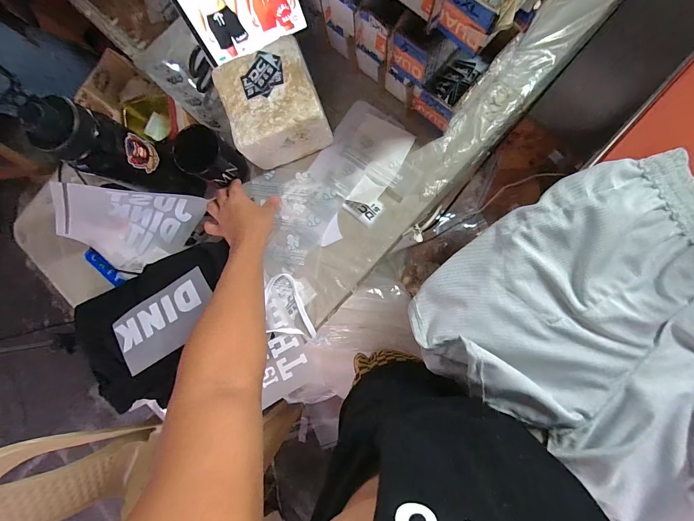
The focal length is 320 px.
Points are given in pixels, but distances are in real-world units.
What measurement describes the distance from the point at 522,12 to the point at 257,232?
0.497m

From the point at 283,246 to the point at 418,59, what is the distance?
0.349 meters

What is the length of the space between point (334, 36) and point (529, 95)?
33.7 cm

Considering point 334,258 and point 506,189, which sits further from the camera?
point 506,189

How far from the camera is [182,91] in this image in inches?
23.76

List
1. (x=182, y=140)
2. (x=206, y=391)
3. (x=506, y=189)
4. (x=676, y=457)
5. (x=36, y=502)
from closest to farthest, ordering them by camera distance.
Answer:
(x=206, y=391), (x=676, y=457), (x=182, y=140), (x=36, y=502), (x=506, y=189)

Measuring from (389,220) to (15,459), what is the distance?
3.003 feet

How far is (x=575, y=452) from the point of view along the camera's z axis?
1.215 feet

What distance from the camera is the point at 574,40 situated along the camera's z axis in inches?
20.41

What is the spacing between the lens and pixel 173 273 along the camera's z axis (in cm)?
53.7

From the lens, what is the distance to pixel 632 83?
2.783ft

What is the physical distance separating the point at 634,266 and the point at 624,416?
16.6 centimetres

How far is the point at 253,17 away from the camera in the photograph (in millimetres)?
457

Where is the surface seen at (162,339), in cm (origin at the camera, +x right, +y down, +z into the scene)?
(-30.5, 13.0, 52.8)

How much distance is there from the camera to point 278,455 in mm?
1226

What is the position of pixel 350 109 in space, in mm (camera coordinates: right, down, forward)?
(5, -269, 573)

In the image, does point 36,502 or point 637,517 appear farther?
point 36,502

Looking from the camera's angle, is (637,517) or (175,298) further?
(175,298)

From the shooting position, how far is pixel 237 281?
1.315 feet

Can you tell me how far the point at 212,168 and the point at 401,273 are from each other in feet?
2.546

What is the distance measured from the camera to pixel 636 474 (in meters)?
0.360

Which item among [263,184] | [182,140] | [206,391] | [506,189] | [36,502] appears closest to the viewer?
[206,391]

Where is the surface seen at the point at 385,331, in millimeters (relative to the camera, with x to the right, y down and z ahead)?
(89, 163, 743)
